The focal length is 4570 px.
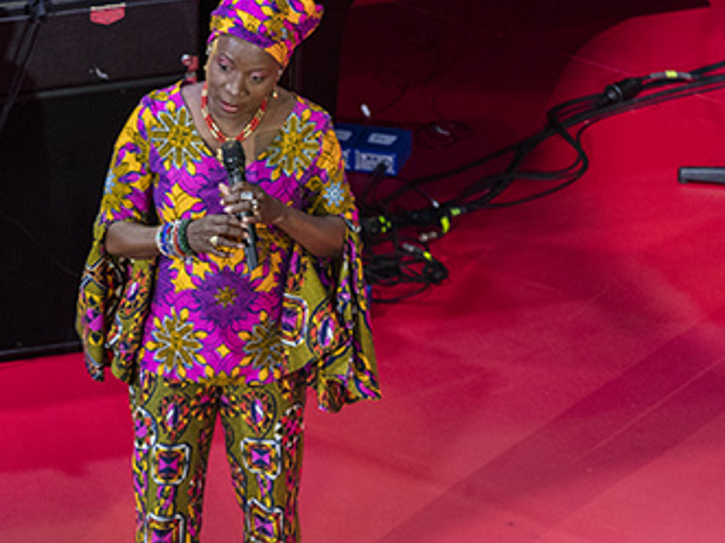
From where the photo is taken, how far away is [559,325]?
12.8 metres

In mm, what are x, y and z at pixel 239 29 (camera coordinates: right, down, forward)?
(-221, -436, 8223)

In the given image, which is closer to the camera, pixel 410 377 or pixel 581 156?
pixel 410 377

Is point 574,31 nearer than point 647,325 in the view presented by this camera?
No

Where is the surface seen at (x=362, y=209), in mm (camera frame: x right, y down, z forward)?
(0, -189, 13822)

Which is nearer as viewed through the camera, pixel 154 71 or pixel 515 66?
pixel 154 71

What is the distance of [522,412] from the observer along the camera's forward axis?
11973 mm

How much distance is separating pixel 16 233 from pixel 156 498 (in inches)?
132

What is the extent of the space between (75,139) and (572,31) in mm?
4702

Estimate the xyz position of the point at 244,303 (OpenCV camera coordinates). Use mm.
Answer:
(-224, 60, 8638)

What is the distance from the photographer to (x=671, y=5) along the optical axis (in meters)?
17.0

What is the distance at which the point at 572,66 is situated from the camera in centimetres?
1598

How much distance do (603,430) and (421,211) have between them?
2181 millimetres

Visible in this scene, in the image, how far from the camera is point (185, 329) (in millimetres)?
8657

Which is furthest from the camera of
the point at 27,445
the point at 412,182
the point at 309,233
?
the point at 412,182

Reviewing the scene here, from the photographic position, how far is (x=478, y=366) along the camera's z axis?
12417 mm

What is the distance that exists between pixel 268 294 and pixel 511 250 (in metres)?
5.02

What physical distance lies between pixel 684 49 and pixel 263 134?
781 cm

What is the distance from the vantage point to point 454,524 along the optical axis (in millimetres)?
11019

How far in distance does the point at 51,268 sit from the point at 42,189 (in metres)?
0.28

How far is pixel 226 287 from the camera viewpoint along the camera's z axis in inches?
338

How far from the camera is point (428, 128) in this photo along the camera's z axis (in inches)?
597

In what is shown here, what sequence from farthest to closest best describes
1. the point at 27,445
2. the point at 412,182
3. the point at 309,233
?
the point at 412,182 > the point at 27,445 > the point at 309,233
